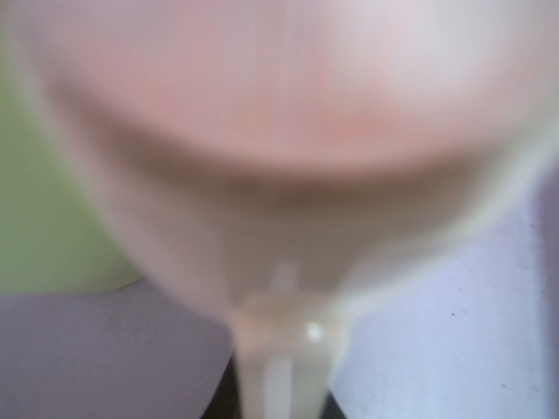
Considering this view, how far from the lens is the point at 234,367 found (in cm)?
7.1

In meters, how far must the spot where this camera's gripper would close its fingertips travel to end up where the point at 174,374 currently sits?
0.043

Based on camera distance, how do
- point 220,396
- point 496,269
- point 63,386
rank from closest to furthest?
point 220,396 < point 63,386 < point 496,269

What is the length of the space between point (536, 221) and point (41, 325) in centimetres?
24.0

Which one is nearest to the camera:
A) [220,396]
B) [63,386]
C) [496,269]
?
[220,396]

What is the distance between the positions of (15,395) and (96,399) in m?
0.032

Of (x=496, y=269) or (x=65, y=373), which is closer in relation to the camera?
(x=65, y=373)

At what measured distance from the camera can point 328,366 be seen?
0.103 m

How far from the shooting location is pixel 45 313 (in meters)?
0.100

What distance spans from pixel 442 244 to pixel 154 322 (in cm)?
14.0

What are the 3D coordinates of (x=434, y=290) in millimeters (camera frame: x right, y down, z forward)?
(72, 35, 113)

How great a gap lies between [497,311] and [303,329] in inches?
3.55

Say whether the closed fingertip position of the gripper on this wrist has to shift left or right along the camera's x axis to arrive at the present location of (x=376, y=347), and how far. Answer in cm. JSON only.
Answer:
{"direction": "right", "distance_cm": 4.7}

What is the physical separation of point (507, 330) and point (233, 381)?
124mm

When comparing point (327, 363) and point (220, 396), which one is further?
point (327, 363)

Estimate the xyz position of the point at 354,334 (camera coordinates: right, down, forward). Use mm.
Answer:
(33, 52, 107)

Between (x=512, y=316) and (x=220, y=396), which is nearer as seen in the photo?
(x=220, y=396)

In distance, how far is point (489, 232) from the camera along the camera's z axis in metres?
0.123

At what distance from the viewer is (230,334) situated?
10.4cm

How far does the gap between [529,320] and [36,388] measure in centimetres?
21.4

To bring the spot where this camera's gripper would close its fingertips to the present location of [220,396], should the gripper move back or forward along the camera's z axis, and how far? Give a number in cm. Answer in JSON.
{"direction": "back", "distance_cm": 3.4}

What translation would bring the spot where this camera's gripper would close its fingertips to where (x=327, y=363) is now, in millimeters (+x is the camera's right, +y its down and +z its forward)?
(25, 13, 9)

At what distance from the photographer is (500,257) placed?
0.119m

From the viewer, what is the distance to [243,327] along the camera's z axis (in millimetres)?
102

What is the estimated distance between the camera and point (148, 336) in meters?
0.101

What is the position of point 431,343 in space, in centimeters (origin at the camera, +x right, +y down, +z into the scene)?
(6.7, 5.5, 10.7)

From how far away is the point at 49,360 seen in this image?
0.096m
